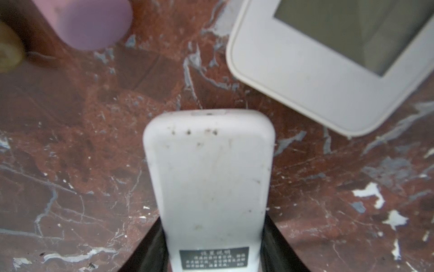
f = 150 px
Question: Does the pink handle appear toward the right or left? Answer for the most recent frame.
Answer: left

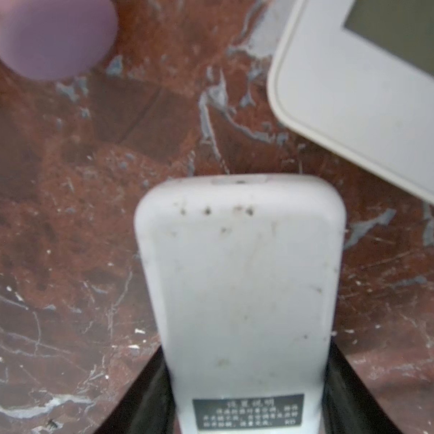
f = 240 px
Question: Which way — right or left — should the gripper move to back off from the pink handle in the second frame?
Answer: right

